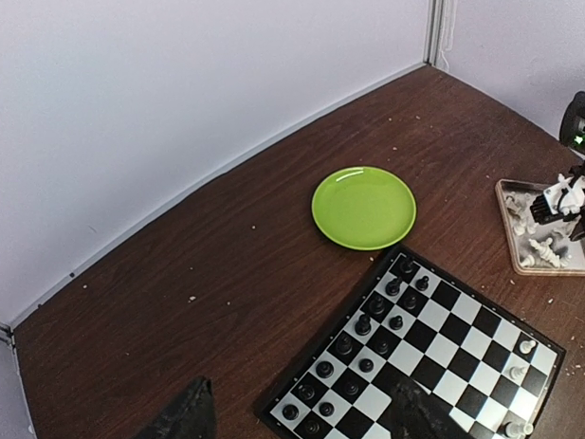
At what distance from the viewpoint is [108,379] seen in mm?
358

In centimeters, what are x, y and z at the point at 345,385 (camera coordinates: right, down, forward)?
(5.7, 17.9, 31.0)

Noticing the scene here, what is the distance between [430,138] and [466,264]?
25.8 cm

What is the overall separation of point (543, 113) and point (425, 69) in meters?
0.31

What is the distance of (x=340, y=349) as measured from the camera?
0.34 meters

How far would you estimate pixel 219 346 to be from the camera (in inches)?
14.72

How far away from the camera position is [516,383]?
27.4 centimetres

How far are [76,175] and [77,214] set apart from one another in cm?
7.2

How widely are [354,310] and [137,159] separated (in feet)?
1.29

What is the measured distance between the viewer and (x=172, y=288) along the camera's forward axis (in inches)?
16.99

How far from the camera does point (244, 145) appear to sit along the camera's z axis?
1.913 feet

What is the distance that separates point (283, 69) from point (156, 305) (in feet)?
1.45

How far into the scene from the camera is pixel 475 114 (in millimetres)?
572

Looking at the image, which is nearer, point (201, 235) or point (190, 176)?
point (201, 235)

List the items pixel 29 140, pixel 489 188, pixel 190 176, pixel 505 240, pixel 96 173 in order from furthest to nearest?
pixel 190 176 → pixel 489 188 → pixel 96 173 → pixel 505 240 → pixel 29 140

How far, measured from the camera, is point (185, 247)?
47.0 cm

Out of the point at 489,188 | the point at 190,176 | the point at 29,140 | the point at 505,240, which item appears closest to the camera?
the point at 29,140

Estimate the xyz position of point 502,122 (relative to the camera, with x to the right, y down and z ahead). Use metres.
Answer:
(0.436, -0.206, 0.549)

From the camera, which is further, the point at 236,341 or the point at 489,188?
the point at 489,188

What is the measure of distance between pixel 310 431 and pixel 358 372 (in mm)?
85

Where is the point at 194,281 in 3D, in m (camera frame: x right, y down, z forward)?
(-0.139, 0.087, 0.434)

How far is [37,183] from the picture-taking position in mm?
368

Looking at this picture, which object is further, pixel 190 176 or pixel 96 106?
pixel 190 176
